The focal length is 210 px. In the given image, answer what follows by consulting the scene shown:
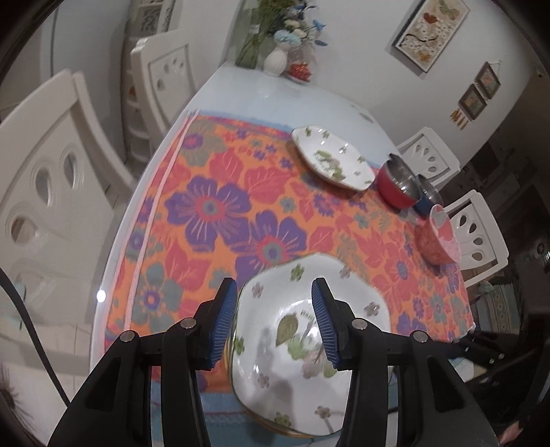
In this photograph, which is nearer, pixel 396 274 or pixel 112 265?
pixel 112 265

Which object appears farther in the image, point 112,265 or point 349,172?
point 349,172

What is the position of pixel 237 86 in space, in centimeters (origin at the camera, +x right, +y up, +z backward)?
(-10.9, 44.3, -54.1)

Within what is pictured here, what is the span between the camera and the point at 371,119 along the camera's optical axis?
0.872 meters

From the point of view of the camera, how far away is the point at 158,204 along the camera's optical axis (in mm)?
235

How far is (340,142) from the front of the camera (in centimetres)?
45.4

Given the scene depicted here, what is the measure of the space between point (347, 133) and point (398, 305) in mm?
527

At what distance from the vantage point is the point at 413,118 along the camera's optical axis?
0.951 meters

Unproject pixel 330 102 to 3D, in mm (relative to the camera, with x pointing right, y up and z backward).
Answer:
(242, 530, -749)

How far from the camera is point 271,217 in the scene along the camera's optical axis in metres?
0.290

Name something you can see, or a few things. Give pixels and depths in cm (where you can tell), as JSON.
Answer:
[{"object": "white flowered plate", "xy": [275, 371], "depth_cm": 16.6}, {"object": "white table", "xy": [261, 89], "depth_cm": 57.4}, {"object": "red steel bowl", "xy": [396, 184], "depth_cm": 37.5}, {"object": "pink patterned bowl", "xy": [438, 239], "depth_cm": 32.7}, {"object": "blue steel bowl", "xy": [428, 194]}]

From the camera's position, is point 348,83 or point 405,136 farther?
point 405,136

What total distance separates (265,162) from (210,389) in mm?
337

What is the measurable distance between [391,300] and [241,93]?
24.52 inches

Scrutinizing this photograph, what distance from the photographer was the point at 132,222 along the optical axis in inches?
8.44

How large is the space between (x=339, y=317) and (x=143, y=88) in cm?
49.7

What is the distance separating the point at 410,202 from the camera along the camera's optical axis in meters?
0.385

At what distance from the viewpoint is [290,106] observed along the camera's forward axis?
0.558 metres
